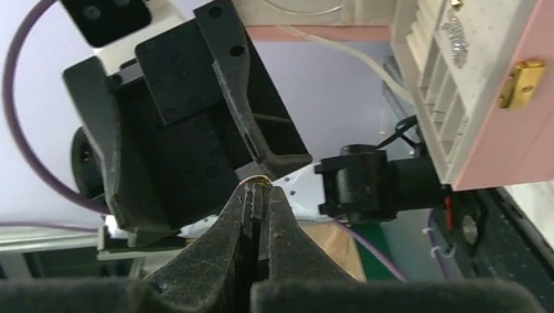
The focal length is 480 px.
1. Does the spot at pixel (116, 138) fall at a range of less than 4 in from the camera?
No
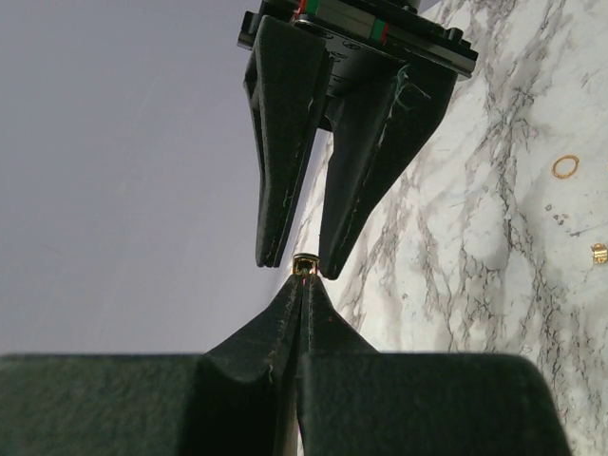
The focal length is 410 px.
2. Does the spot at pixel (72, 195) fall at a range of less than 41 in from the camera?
Yes
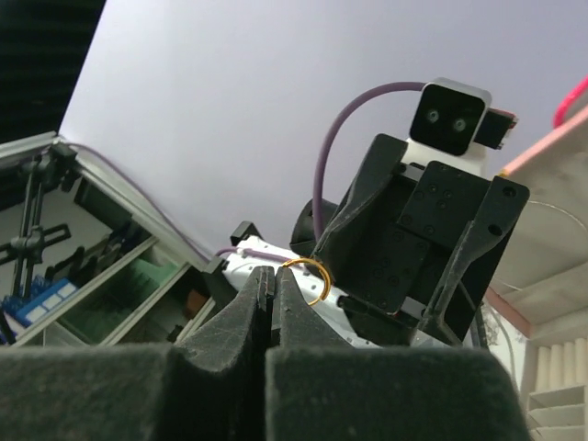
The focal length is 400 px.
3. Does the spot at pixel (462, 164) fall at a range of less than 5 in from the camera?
No
